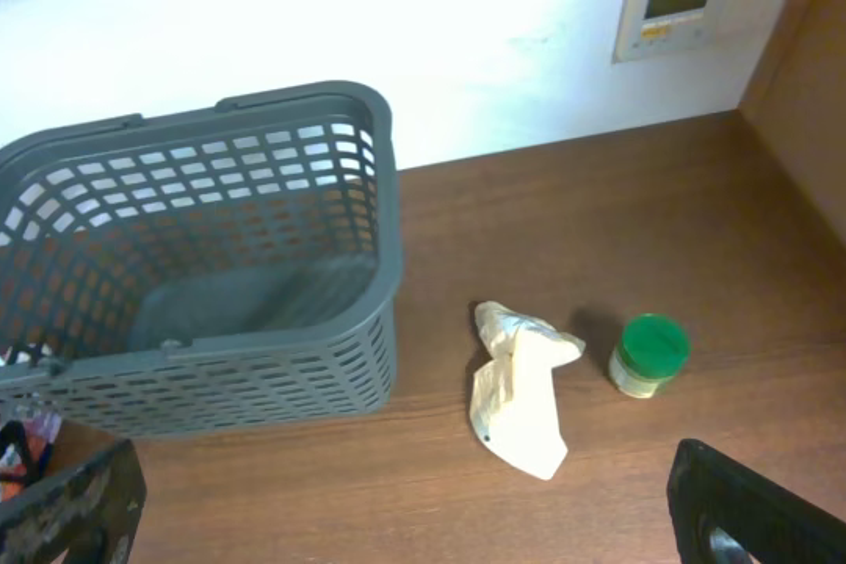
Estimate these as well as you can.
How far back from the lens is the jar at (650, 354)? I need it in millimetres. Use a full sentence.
From the lens, the jar at (650, 354) is about 516 millimetres away.
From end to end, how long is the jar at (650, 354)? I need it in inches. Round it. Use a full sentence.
The longest measurement of the jar at (650, 354) is around 4 inches.
